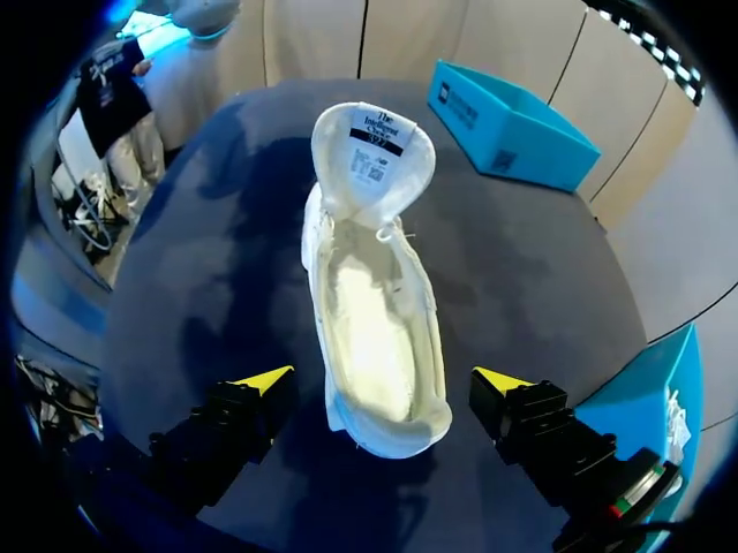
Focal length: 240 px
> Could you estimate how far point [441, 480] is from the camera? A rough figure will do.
About 168mm.
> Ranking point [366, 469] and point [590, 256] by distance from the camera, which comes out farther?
Point [590, 256].
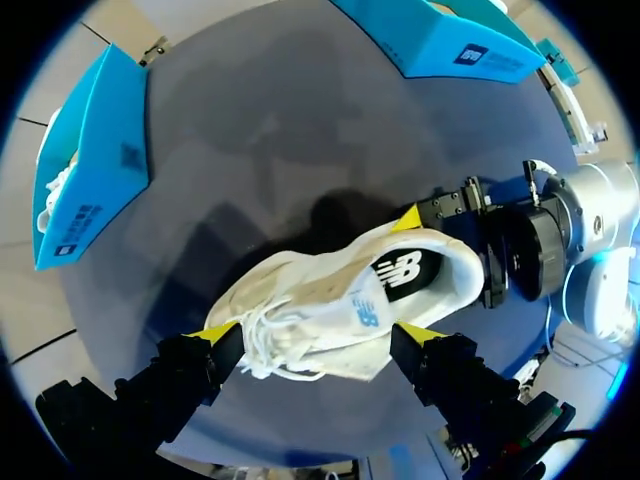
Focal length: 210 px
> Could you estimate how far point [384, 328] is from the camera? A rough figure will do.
About 144mm.
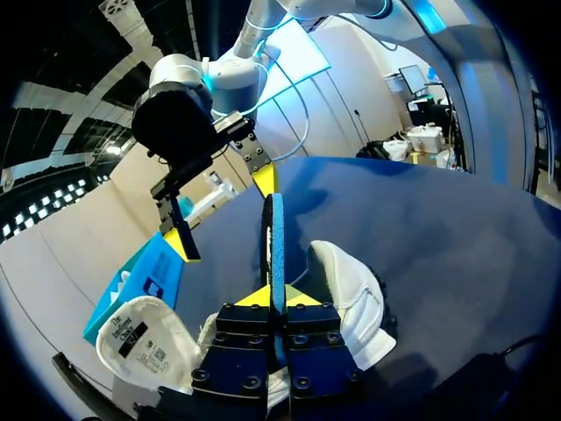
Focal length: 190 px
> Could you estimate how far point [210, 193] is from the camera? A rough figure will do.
About 1893mm.
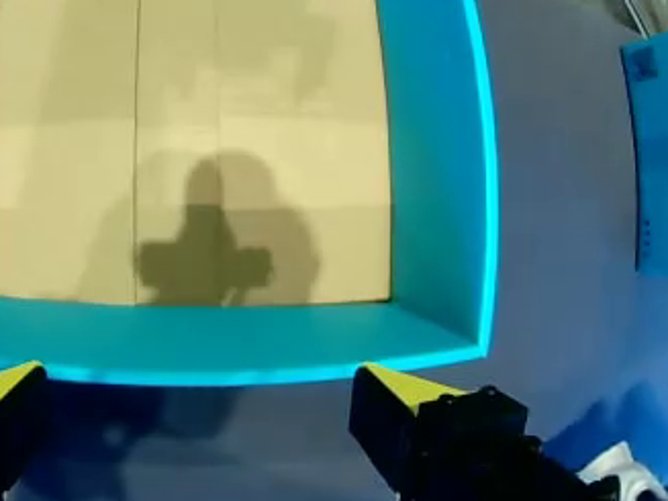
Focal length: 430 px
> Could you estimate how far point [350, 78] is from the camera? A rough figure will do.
About 348mm.
